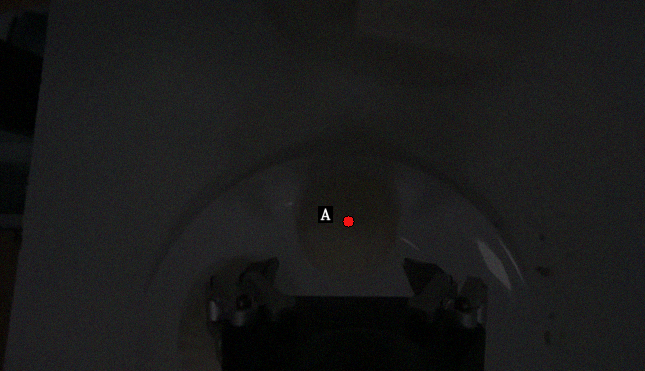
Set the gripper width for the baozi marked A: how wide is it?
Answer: 8.1 cm.
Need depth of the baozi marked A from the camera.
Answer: 25.1 cm.
